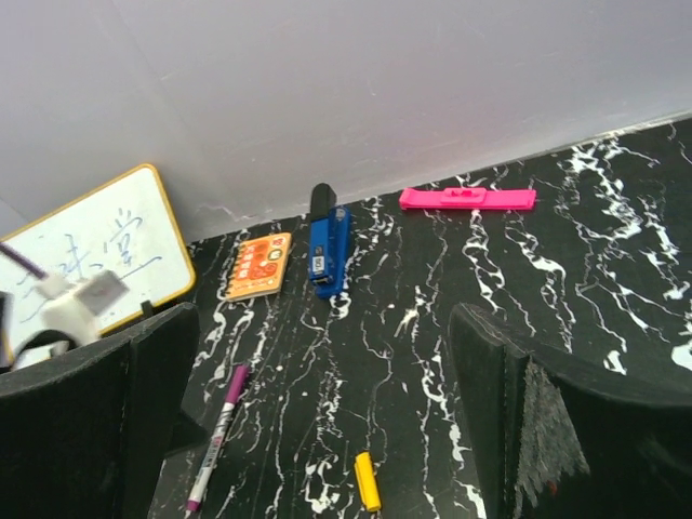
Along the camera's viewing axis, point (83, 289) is 32.8 cm out.
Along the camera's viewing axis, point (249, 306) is 53.9 cm out.
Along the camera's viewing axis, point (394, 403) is 37.6 cm out.
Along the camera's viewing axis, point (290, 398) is 42.3 cm out.
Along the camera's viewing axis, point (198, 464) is 41.3 cm out.
